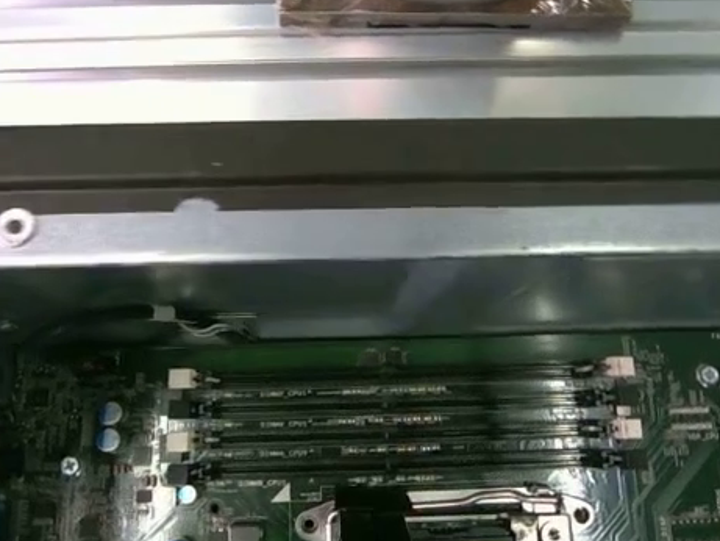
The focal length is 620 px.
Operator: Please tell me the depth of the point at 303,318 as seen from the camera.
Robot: 19.4cm or so.
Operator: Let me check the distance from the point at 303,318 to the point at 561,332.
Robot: The distance is about 9.6cm.
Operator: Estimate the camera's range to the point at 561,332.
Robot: Roughly 22.6cm.
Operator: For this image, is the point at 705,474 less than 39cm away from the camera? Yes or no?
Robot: yes
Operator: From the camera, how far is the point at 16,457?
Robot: 20.6cm from the camera.
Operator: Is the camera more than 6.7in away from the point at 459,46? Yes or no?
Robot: yes
